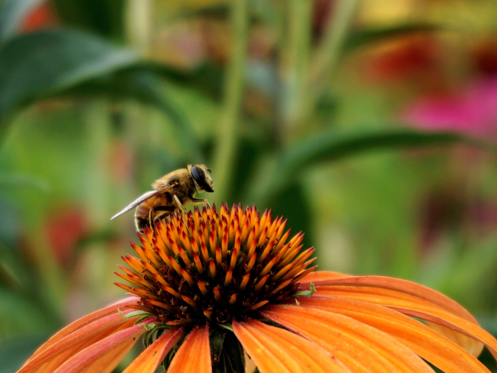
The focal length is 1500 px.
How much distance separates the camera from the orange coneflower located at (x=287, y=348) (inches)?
About 9.3 in from the camera.
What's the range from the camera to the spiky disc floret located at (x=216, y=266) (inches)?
Somewhere near 10.3 in.
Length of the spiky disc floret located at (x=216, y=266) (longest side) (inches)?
close to 1.4 in
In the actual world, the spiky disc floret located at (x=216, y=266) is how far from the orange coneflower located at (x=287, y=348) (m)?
0.031 m
